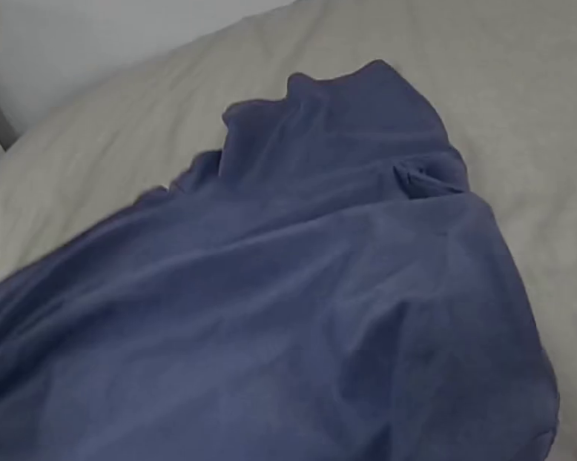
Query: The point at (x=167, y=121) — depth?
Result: approx. 50.6 cm
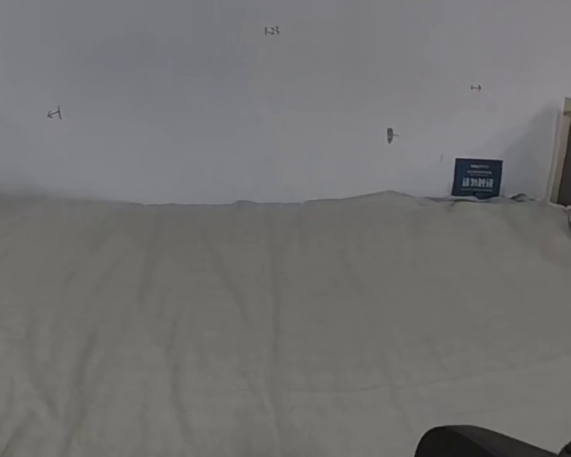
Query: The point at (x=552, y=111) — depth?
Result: approx. 117.3 cm
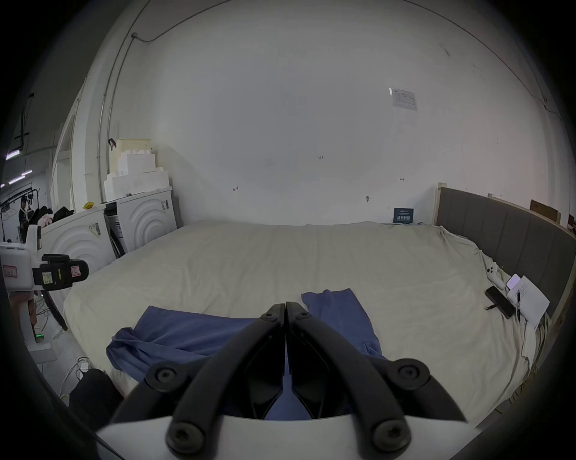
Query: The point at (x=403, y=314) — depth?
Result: approx. 35.5 cm
